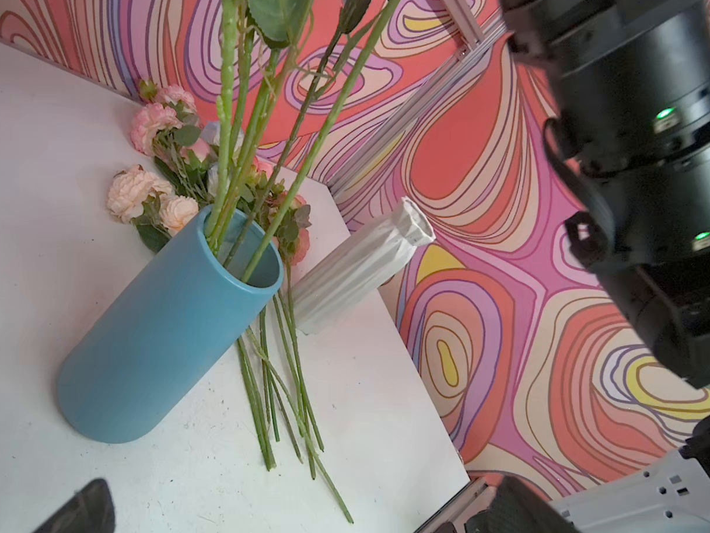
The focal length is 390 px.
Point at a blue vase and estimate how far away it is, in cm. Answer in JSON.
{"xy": [184, 308], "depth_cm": 24.8}
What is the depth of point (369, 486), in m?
0.539
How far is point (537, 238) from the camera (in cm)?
74.6
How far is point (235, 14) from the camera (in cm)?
14.6
